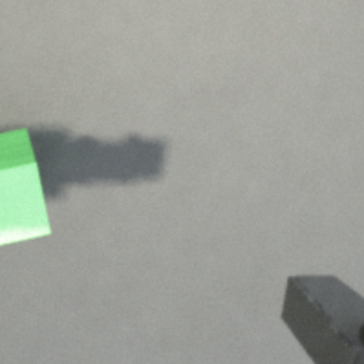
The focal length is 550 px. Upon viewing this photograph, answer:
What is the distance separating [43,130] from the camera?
0.585ft

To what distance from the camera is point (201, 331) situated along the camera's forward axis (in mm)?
250

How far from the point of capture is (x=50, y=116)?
177 millimetres

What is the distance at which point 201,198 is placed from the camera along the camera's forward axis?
0.215 meters
